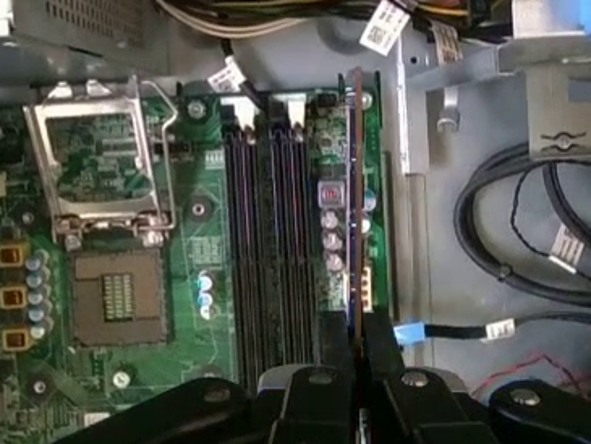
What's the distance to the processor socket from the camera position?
11.0 inches
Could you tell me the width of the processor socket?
1.6 inches
